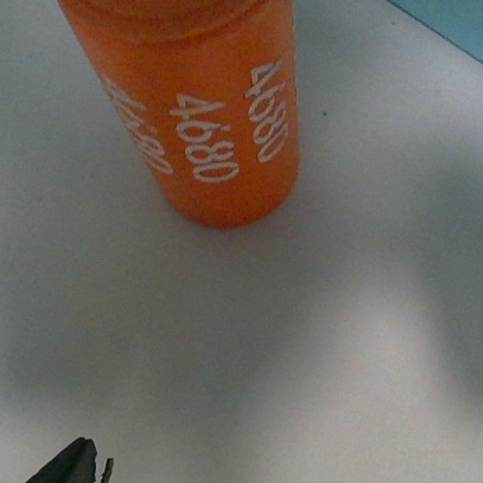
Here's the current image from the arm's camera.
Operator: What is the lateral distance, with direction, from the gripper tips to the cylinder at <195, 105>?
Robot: 20 mm left.
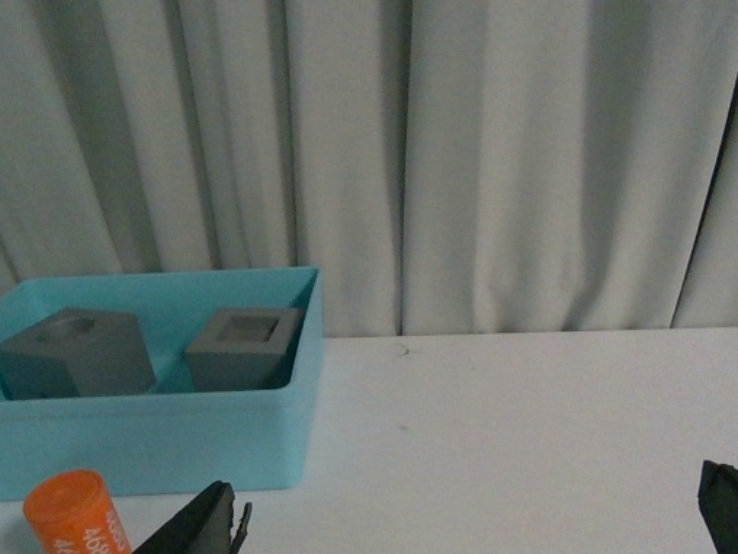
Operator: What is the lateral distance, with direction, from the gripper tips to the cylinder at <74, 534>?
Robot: 207 mm left.
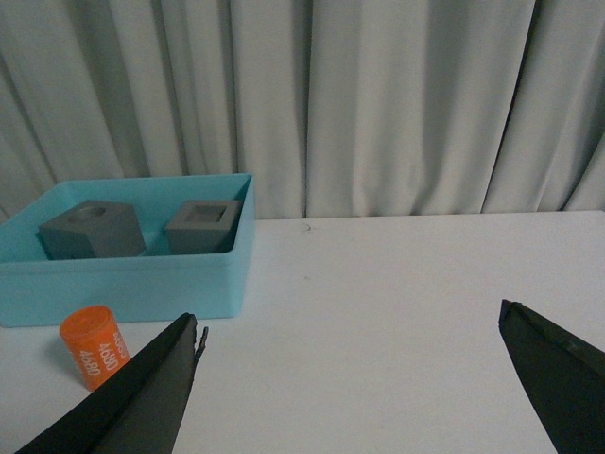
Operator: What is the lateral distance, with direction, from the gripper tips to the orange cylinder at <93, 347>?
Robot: 208 mm left.
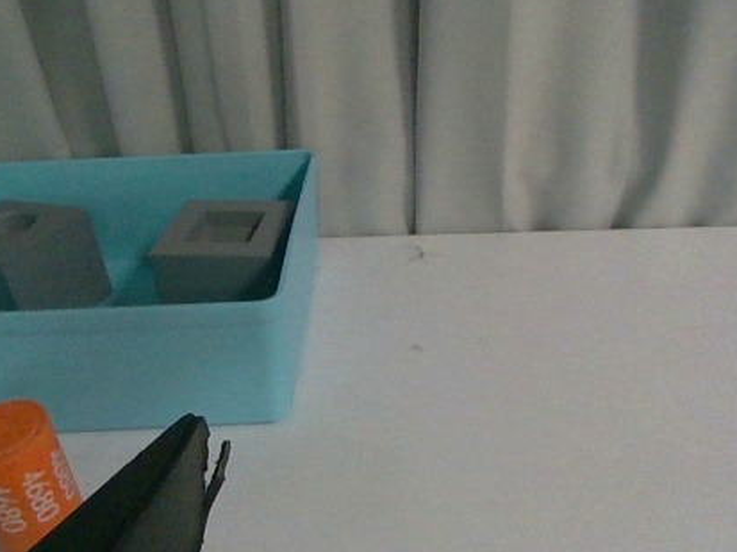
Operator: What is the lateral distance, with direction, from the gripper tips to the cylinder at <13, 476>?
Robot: 207 mm left.
